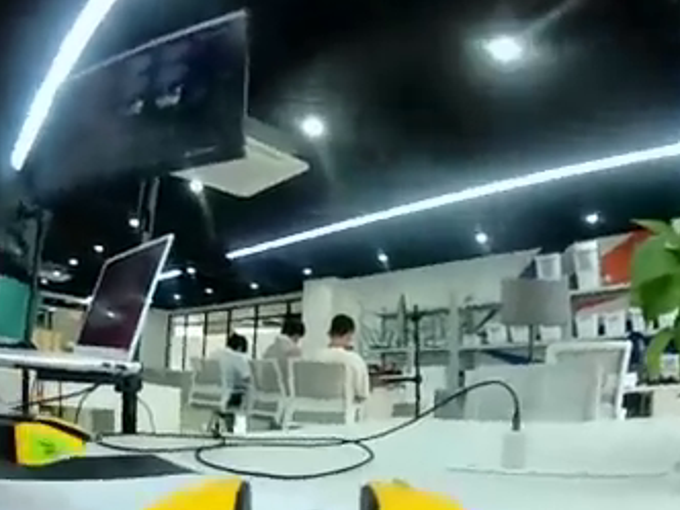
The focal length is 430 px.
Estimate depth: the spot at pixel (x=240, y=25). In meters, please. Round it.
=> 0.8
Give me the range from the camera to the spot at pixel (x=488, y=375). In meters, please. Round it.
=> 1.4
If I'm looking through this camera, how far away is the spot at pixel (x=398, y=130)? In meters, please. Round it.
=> 3.7
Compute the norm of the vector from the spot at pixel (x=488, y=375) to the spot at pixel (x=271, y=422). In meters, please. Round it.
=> 2.6
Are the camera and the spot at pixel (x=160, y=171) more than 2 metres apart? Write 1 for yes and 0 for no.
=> 0
